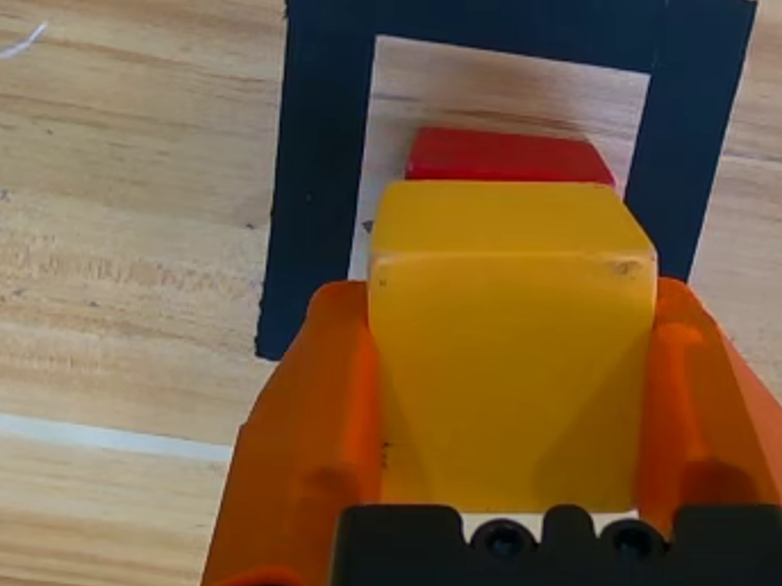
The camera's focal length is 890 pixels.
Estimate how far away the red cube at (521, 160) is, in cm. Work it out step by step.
Real span: about 4.2 cm
Edges: (409, 152), (608, 167)
Span in pixels = sqrt((608 - 409)^2 + (167 - 152)^2) = 200 px
Distance from the camera = focal length * real span / span in pixels = 890 * 4.2 / 200 = 18.7 cm
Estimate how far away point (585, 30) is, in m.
0.198
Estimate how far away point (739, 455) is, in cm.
10.3
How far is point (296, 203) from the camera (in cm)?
21.1
